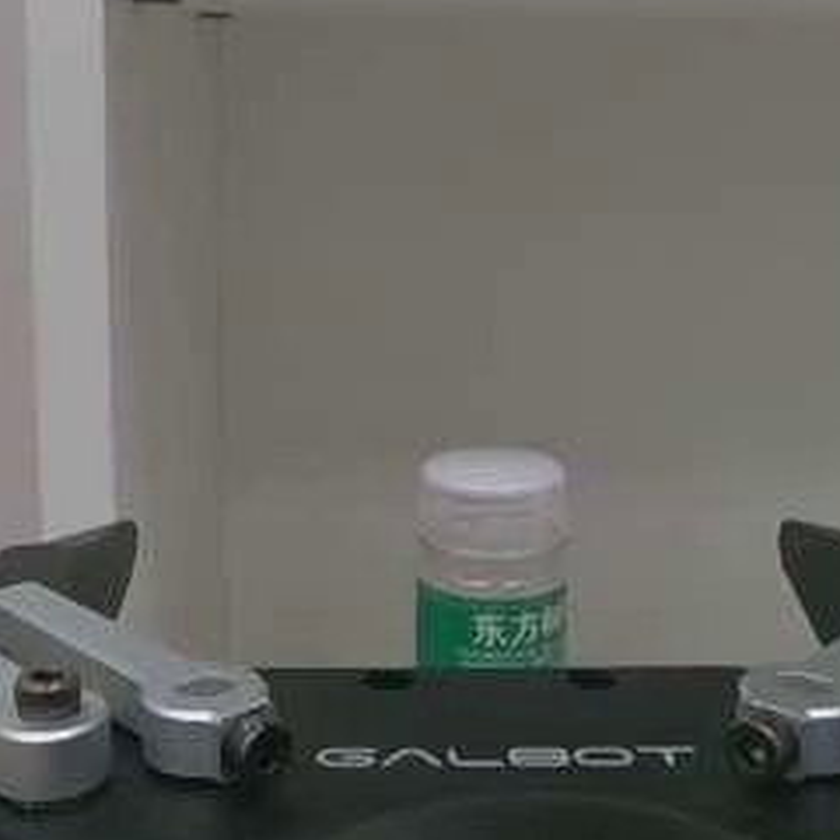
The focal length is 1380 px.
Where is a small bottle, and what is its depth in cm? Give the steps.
Position in the image: (491, 568)
Opposite edges: (418, 558), (565, 558)
Apparent size = 565 - 418 = 147 px
Physical size: about 3.8 cm
Depth = focal length * physical size / apparent size = 1380 * 3.8 / 147 = 35.7 cm
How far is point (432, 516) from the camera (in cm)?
35.8
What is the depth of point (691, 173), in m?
0.564
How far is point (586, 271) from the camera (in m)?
0.569
